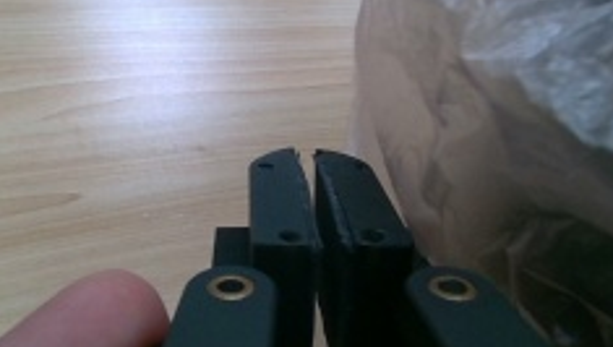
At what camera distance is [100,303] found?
69mm

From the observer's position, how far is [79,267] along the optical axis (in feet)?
0.64

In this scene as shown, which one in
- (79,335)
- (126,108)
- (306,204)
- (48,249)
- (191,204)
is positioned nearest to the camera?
(79,335)

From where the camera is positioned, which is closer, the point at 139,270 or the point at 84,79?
the point at 139,270

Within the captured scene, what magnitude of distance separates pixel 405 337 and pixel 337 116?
21.9 cm

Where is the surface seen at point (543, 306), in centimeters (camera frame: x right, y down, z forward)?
(3.7, 2.1, 9.3)

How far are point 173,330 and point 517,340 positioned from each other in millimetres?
37

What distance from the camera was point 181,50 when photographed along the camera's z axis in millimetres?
293

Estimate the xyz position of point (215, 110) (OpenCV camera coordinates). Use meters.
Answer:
(-0.044, -0.030, 0.268)

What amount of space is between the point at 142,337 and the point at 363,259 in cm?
3.1

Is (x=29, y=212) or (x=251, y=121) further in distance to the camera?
(x=251, y=121)

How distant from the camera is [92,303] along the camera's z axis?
0.225 feet

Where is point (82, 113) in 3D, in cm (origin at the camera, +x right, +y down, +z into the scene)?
(-10.1, -2.7, 24.5)

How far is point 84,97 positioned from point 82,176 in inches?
1.90

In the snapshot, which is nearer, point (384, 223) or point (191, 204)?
point (384, 223)

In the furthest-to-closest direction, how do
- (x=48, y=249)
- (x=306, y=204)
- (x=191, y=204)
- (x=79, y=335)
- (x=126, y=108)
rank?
(x=126, y=108), (x=191, y=204), (x=48, y=249), (x=306, y=204), (x=79, y=335)

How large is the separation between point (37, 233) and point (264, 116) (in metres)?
0.12

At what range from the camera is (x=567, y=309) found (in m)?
0.09

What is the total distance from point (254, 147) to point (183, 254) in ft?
0.22

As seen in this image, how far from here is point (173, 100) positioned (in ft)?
0.87

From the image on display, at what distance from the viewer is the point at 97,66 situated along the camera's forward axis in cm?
26.9

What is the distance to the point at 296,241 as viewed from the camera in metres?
0.08

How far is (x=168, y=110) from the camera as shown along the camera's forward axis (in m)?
0.26
